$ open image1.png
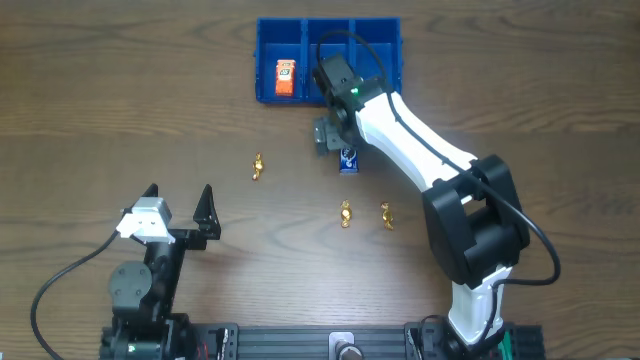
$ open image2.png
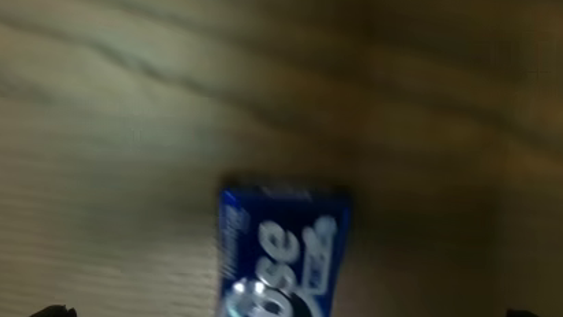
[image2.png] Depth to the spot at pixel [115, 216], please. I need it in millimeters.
146
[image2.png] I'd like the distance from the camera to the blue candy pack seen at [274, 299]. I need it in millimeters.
124
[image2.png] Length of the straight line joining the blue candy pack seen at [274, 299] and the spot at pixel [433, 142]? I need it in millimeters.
71
